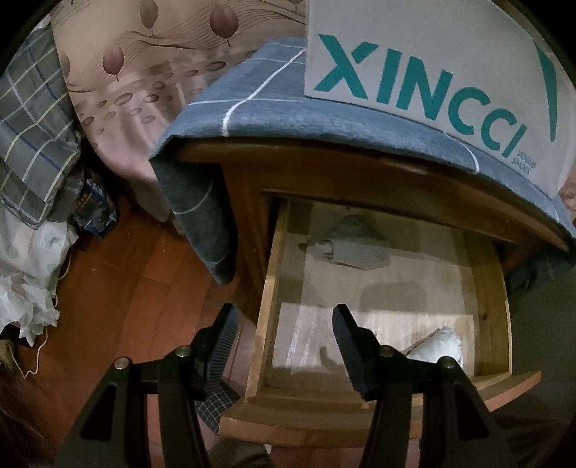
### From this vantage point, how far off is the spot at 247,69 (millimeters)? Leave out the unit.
144

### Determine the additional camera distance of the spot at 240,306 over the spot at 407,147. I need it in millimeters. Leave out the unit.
453

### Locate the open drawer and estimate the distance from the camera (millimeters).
378,288, 289mm

